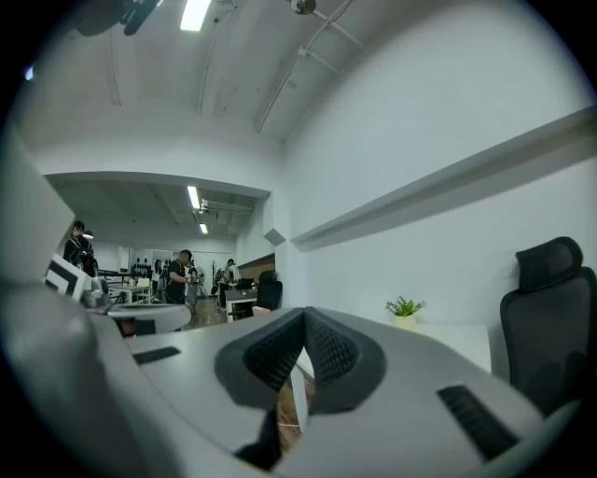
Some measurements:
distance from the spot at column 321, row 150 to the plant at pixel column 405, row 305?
1.39 m
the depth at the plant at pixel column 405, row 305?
0.60 m
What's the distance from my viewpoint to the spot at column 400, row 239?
0.74 m
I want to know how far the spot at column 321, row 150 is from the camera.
1.23 m
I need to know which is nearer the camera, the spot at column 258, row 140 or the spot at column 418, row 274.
the spot at column 418, row 274
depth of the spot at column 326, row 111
1.21 m
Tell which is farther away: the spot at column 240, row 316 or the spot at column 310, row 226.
the spot at column 240, row 316
